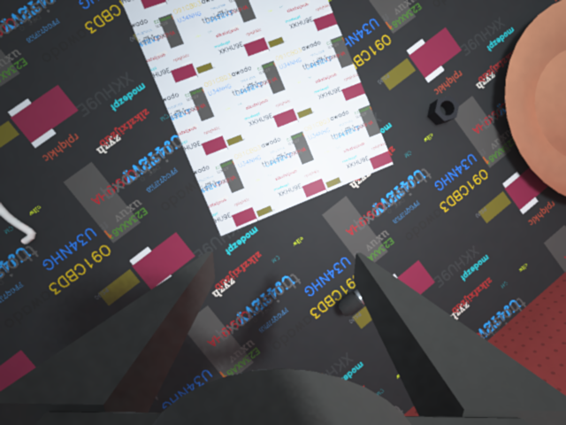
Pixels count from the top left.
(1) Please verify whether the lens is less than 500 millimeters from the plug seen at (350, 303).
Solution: yes
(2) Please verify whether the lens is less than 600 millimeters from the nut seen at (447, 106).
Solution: yes
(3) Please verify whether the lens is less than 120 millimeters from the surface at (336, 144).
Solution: no
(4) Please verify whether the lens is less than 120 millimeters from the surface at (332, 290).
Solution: no
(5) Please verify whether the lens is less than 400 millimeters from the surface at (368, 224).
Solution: yes
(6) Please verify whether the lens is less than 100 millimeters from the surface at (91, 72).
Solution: no
